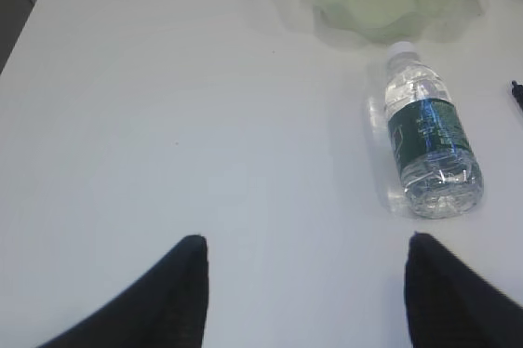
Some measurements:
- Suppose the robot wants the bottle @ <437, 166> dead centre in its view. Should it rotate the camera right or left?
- Right
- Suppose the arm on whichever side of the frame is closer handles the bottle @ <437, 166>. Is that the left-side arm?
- No
